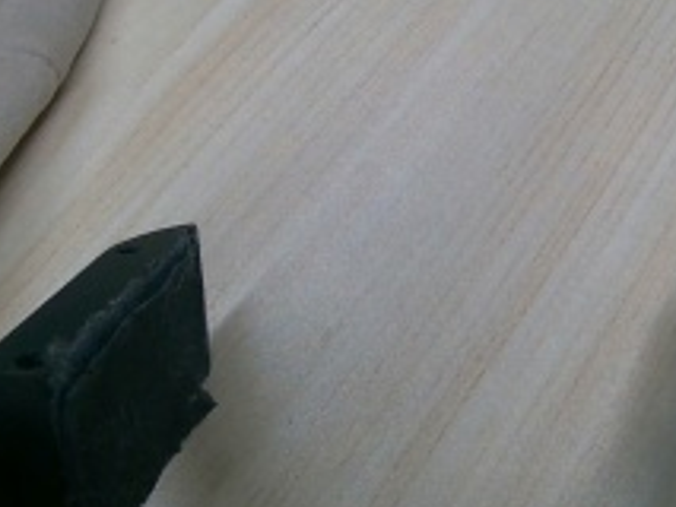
**Estimate the distance from the camera to the spot at pixel (655, 36).
a: 22.4 centimetres
b: 12.6 centimetres**
b

**Of the two, the spot at pixel (604, 321) and the spot at pixel (84, 375), which one is farther back?
a: the spot at pixel (84, 375)
b: the spot at pixel (604, 321)**
b

**I'm wondering how far the spot at pixel (115, 45) is from the spot at pixel (633, 299).
a: 43.0 centimetres
b: 86.8 centimetres
c: 10.6 centimetres
d: 21.3 centimetres**
c

**Tell me how far into the scene the spot at pixel (633, 299) sits, measured from the camera.
a: 62.5 centimetres
b: 10.5 centimetres
c: 19.0 centimetres
d: 34.5 centimetres**
b

